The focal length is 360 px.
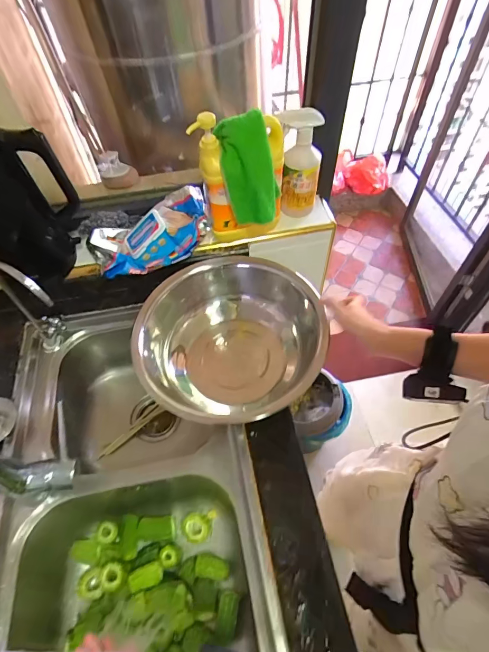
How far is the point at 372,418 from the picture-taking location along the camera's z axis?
1525 millimetres

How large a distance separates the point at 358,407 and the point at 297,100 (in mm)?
1966

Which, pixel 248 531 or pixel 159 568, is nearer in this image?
pixel 248 531

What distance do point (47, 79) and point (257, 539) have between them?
78.82 inches

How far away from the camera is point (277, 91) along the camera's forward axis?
6.821 ft

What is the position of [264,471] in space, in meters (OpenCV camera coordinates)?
(0.032, 0.227, 0.564)

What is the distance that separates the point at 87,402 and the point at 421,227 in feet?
6.451

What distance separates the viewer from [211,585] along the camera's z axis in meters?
0.620

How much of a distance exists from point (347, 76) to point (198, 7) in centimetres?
41.6

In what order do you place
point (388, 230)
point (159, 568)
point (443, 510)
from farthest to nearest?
1. point (388, 230)
2. point (159, 568)
3. point (443, 510)

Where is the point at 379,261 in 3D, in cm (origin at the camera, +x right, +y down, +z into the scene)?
(78.0, -37.4, 208.5)

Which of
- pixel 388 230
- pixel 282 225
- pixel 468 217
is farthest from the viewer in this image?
pixel 388 230

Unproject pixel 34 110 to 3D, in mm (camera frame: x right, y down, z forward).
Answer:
(-923, -948, 1586)

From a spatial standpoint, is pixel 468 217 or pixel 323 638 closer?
pixel 323 638

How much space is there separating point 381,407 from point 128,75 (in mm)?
1426

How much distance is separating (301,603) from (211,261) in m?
0.533

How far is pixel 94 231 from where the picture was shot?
2.401 feet

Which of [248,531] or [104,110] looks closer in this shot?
[248,531]

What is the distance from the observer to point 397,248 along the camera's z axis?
2.125m

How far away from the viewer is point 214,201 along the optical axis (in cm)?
67.5

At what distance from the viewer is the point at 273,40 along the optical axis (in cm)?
167.4

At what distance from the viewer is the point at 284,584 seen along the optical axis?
0.467 m

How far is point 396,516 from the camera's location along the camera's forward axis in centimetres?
43.4
